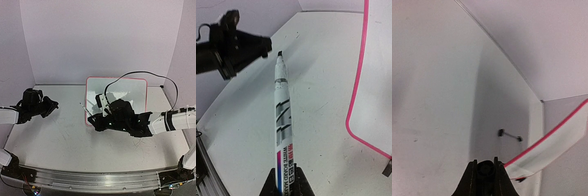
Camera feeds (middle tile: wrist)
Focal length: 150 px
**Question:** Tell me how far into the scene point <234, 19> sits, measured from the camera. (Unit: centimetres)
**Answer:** 26.4 centimetres

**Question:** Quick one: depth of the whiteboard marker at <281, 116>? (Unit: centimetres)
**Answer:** 8.4 centimetres

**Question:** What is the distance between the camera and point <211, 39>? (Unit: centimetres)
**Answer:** 19.6 centimetres

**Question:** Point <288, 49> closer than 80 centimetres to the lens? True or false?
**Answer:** True

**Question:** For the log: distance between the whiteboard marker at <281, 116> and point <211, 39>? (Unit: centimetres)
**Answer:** 19.5 centimetres

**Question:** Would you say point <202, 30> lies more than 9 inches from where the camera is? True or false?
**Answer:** True

